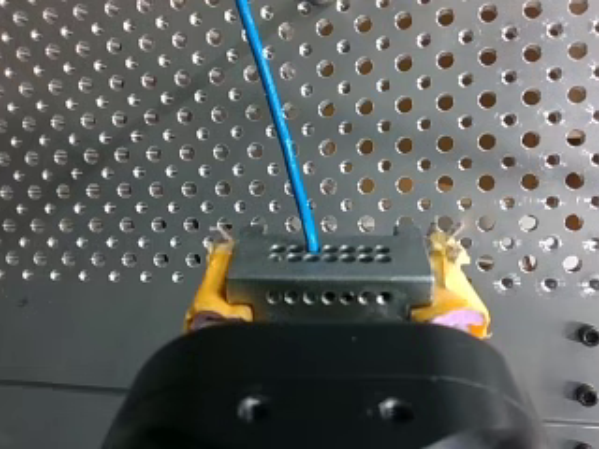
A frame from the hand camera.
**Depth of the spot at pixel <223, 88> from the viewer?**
approx. 30.5cm

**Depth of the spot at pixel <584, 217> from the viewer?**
approx. 26.3cm

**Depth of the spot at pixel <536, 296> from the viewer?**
approx. 27.3cm

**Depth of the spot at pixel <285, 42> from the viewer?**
approx. 29.4cm

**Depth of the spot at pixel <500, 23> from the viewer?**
approx. 26.5cm

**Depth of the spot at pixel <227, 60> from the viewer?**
approx. 30.3cm

